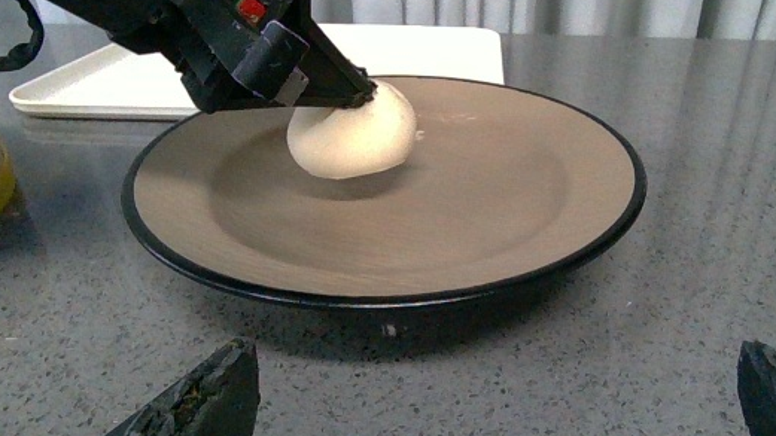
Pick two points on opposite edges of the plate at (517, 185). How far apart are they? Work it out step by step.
Actual size ≈ 20.8 cm
Edges: (122, 192), (644, 192)
Size in the image = 644 − 122 = 522 px
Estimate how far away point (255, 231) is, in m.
0.268
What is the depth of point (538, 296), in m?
0.257
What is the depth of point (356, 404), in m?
0.204
